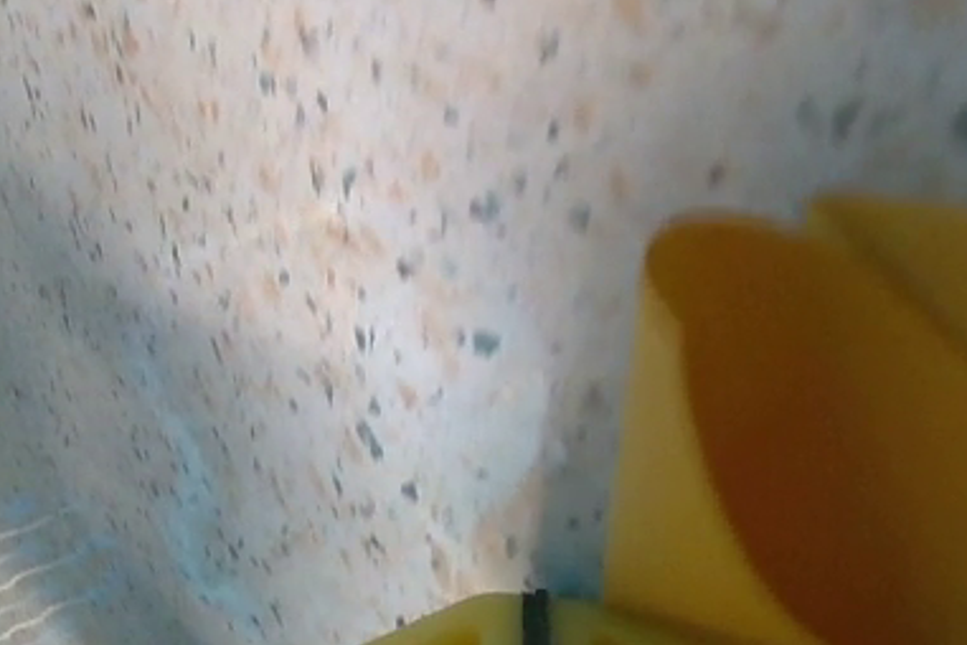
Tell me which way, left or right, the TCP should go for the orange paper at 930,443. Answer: right
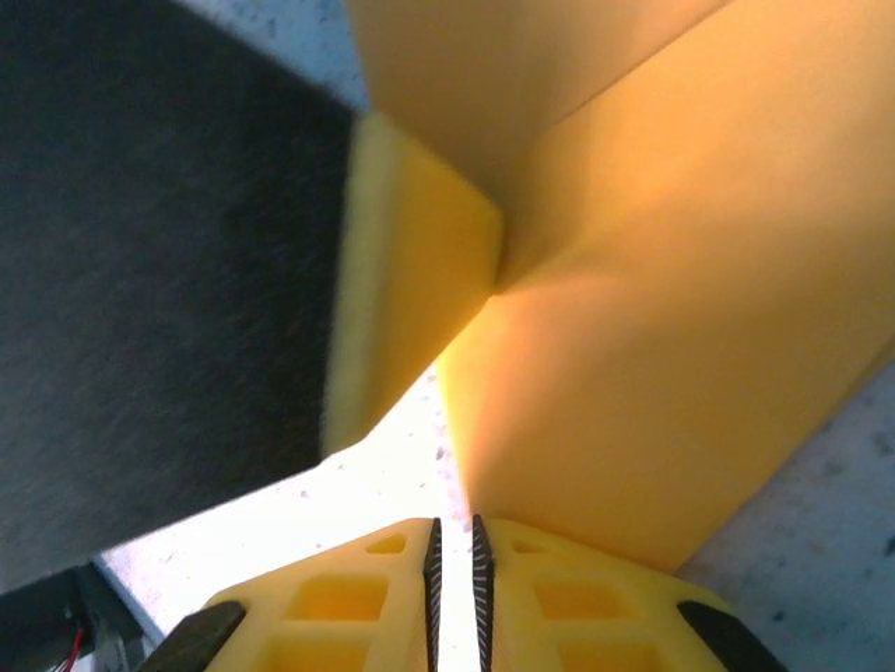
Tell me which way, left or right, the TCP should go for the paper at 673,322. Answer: right
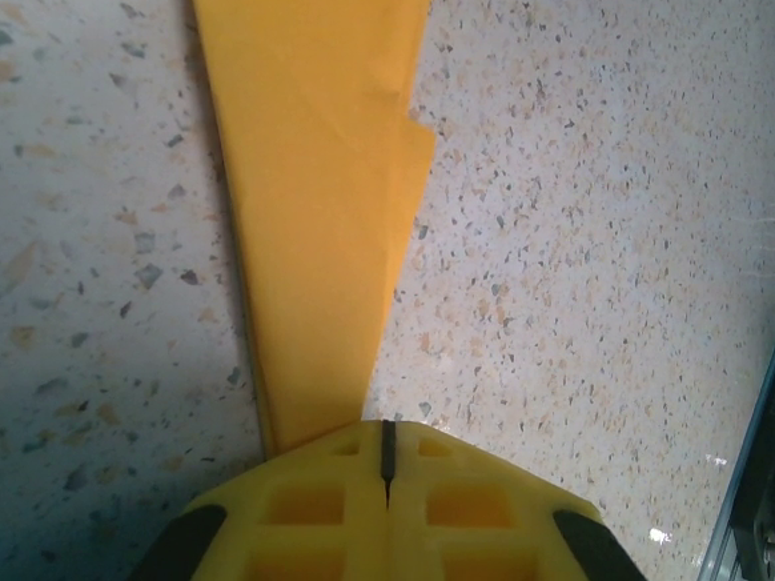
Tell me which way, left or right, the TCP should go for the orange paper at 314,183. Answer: left
